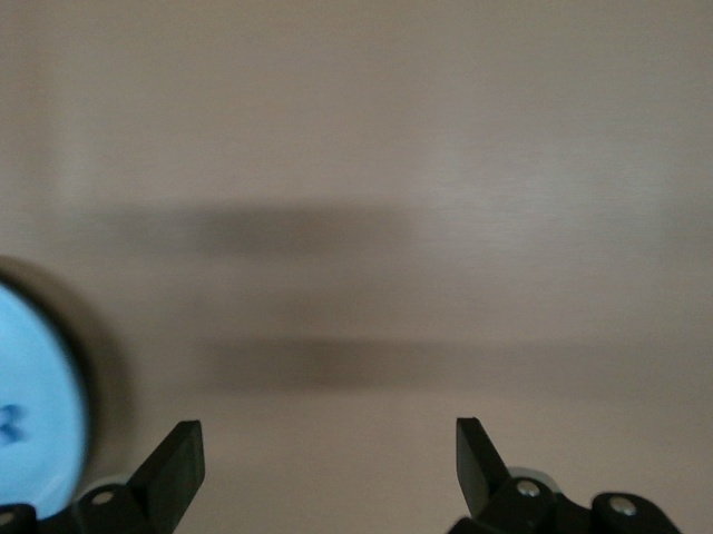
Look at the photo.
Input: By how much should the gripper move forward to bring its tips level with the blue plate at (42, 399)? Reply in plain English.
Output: In the pointing direction, the distance still to close between the jaws and the blue plate is 10.4 cm.
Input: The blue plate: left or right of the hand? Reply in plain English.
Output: Relative to the end effector, the blue plate falls on the left.
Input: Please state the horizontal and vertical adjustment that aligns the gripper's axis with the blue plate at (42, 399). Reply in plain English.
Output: The in-plane displacement from the gripper axis to the blue plate at (42, 399) amounts to 18.8 cm to the left and 3.5 cm down.
